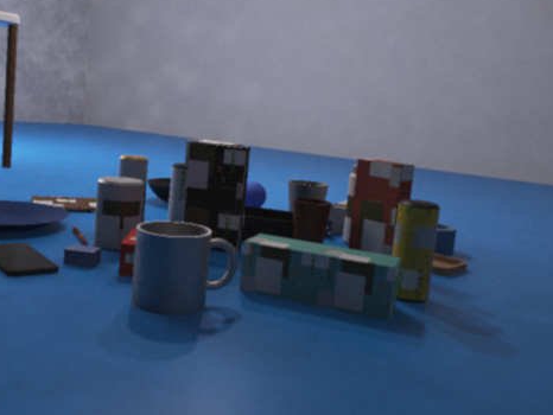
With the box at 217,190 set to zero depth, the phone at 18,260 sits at -8 in.
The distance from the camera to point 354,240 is 41 in.
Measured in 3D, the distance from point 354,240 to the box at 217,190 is 10 in.
